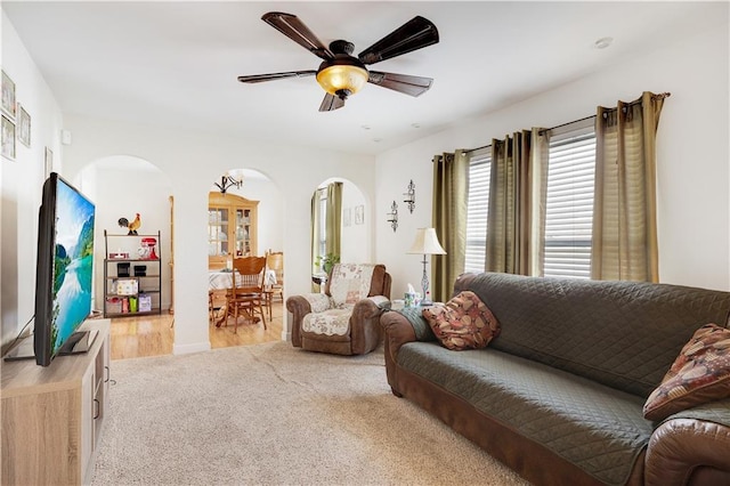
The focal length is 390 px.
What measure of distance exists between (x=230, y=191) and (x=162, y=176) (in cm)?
121

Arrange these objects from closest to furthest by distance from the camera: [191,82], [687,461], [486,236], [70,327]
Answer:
1. [687,461]
2. [70,327]
3. [191,82]
4. [486,236]

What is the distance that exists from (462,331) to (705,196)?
169 cm

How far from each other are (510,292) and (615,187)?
3.35 feet

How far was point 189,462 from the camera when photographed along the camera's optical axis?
2.16 m

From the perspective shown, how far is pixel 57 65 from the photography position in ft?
9.06

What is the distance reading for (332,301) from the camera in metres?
4.75

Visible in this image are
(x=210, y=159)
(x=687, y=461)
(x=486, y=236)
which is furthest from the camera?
(x=210, y=159)

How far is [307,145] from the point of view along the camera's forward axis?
498 centimetres

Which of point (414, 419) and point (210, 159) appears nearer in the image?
point (414, 419)

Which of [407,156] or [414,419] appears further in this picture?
[407,156]

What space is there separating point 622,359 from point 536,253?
126 centimetres

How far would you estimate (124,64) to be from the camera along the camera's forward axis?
2740mm

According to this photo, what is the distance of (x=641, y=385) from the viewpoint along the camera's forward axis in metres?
1.97

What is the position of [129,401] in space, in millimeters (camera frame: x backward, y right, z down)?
(-2973, -1800, 1207)

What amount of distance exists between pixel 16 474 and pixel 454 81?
3.37m

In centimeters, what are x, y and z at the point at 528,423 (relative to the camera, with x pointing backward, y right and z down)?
(-184, 78, 86)

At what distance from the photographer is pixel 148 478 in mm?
2016

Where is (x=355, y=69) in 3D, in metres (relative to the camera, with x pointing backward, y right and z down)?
(-2.24, -0.06, -1.00)

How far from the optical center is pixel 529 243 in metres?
3.24

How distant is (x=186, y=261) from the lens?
4.27 m

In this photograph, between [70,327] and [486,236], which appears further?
[486,236]

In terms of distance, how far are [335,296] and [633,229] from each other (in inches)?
125
